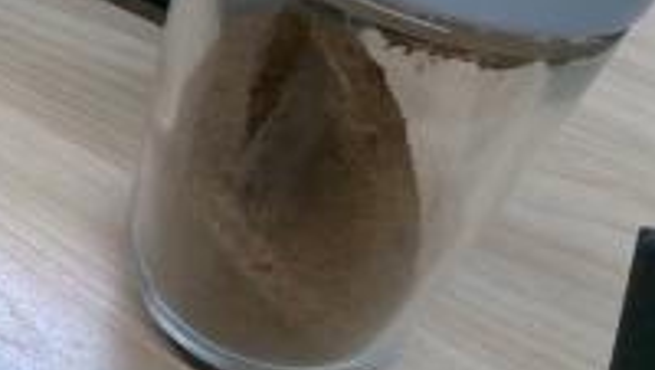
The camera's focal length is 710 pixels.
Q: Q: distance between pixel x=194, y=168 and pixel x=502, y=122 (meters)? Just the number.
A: 0.043
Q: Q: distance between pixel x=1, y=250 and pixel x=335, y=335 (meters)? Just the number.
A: 0.069
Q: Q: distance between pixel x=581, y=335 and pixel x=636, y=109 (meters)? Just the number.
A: 0.112
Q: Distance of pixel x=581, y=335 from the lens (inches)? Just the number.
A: 6.8
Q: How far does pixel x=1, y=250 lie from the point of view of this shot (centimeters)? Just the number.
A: 13.4
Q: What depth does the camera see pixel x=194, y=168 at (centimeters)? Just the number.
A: 10.4
